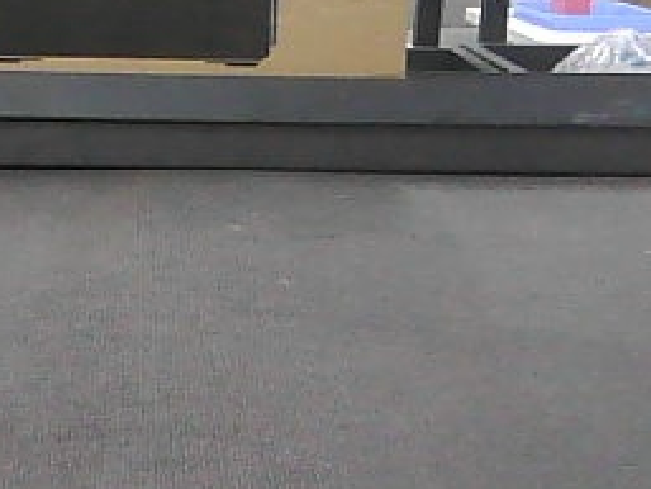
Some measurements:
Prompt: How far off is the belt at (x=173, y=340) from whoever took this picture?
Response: approx. 63.8 cm

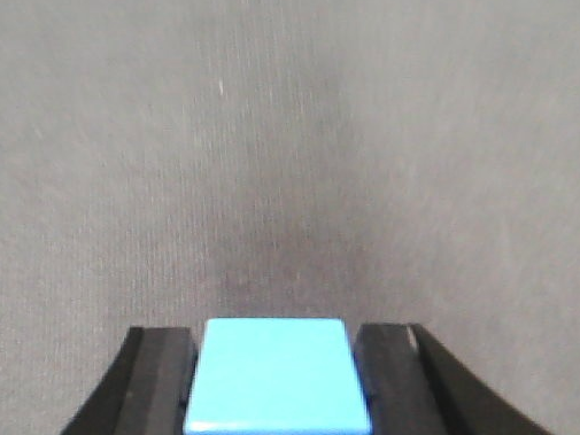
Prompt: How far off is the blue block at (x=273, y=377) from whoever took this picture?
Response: approx. 9.3 cm

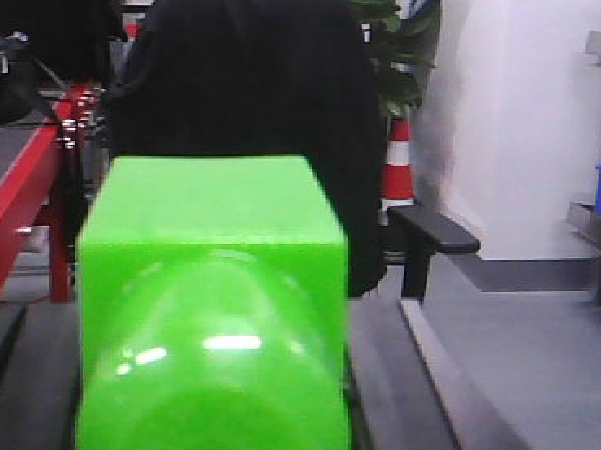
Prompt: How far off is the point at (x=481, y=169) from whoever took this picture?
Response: approx. 269.8 cm

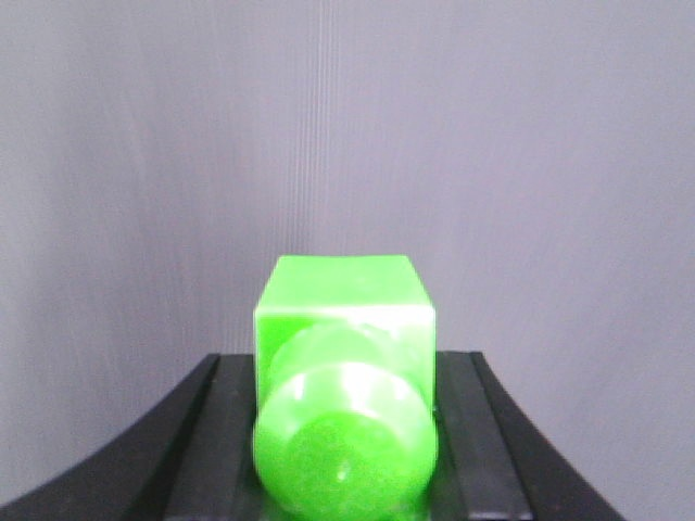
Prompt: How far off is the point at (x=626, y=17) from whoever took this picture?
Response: approx. 25.3 cm

